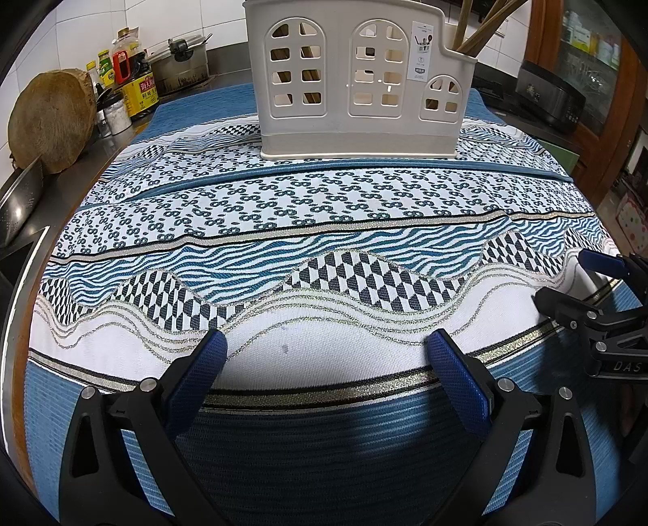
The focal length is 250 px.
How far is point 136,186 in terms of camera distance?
187 mm

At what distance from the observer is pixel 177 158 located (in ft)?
0.690

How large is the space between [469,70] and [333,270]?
8.14 inches

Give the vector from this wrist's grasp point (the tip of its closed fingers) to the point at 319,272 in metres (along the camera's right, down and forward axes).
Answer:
(-0.004, -0.029, 0.007)

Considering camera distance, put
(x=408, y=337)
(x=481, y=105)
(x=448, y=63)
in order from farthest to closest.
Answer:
(x=481, y=105)
(x=448, y=63)
(x=408, y=337)

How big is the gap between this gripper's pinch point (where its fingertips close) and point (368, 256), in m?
0.048

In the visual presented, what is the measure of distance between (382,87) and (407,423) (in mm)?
216

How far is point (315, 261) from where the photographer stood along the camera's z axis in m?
0.142

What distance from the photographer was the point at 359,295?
0.129 meters

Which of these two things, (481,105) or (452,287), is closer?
(452,287)

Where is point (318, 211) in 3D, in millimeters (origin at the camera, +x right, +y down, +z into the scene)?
(-6, -34, 166)

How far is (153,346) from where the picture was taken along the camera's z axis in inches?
4.22

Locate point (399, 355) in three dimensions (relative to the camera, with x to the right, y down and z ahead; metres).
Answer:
(0.035, 0.045, 0.110)

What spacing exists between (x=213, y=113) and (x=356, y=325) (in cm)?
36.7

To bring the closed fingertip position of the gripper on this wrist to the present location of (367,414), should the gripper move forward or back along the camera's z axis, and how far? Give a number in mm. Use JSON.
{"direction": "back", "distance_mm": 37}

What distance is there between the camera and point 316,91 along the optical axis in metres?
0.156

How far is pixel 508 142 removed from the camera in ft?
0.881

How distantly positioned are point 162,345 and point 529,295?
0.228m

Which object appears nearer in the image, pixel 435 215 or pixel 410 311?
pixel 410 311

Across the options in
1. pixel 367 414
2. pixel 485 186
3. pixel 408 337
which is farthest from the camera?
pixel 485 186

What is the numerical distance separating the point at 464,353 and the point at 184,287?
0.521ft

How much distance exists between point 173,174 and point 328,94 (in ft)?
0.512

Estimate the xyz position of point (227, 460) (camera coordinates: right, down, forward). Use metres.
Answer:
(-0.044, 0.088, 0.078)

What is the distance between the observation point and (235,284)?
0.132 m

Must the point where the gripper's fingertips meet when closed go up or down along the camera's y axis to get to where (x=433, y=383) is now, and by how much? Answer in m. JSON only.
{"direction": "down", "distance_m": 0.023}

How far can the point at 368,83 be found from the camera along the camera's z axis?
15.2 cm

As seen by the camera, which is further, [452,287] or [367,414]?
[452,287]
